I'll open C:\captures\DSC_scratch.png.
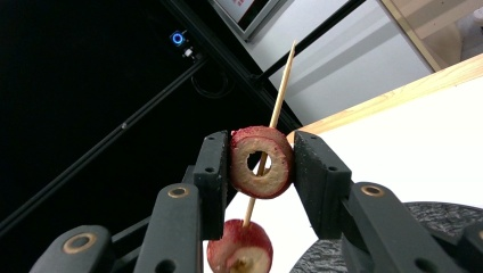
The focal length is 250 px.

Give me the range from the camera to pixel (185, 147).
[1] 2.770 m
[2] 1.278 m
2
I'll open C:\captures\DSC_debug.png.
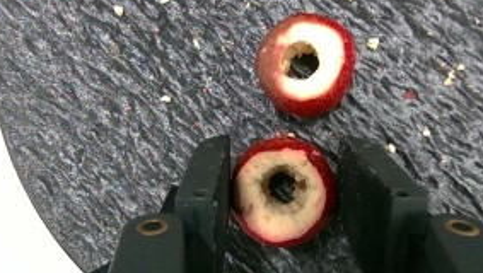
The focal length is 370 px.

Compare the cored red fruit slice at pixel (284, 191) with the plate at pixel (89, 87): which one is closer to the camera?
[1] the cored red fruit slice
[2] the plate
1
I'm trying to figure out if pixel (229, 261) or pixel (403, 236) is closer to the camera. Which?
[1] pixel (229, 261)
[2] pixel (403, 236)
2
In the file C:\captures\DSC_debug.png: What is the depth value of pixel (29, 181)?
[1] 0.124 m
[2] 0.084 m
1
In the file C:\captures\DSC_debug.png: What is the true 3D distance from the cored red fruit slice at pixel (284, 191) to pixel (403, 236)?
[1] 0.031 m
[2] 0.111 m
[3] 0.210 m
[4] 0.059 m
1
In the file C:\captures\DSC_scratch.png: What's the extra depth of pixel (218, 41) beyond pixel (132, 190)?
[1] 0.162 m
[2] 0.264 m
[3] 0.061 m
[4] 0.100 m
2
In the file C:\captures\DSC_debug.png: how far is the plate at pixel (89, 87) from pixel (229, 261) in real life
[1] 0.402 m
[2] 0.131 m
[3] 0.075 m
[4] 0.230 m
3
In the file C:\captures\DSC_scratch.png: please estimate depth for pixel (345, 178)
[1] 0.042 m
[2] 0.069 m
2
